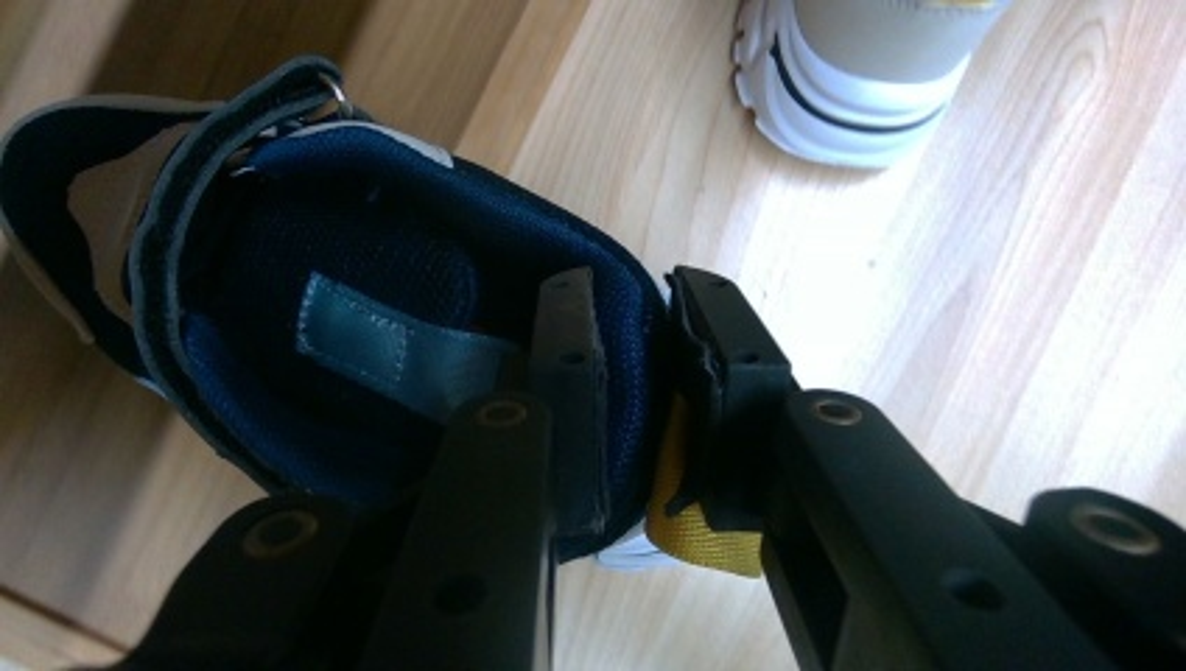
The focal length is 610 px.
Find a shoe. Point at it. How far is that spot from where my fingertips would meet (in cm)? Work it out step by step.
Where the fingertips would meet: pixel (620, 309), depth ≈ 10.8 cm
Shoe: pixel (851, 62), depth ≈ 19.4 cm
Ahead = object depth - fingertip depth = 19.4 - 10.8 = 8.6 cm
Right of the fingertips ≈ 7.8 cm
Down from the fingertips ≈ -8.3 cm
Total distance = √(ahead² + right² + down²) = √(8.6² + 7.8² + (-8.3)²) = 14.3 cm
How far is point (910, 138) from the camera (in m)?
0.221
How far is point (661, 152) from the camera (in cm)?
24.1
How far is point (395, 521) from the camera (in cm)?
7.1
